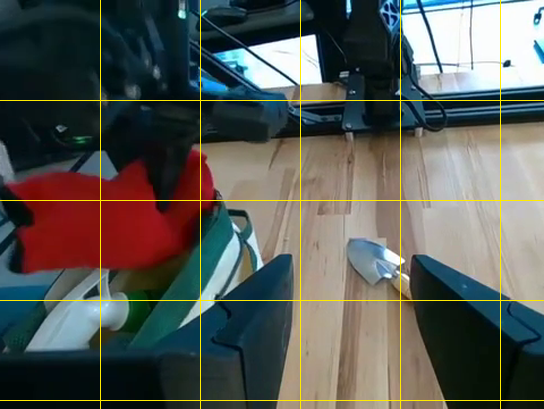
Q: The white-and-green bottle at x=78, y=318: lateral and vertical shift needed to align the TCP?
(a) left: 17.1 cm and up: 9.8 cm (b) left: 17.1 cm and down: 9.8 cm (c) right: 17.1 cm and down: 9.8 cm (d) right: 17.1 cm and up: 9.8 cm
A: b
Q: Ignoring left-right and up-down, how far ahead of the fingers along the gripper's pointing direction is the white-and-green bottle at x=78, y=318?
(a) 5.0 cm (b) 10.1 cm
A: b
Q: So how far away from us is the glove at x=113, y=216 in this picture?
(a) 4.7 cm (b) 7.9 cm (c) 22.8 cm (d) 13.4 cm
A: c
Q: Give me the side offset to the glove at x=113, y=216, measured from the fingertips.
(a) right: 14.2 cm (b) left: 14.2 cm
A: b
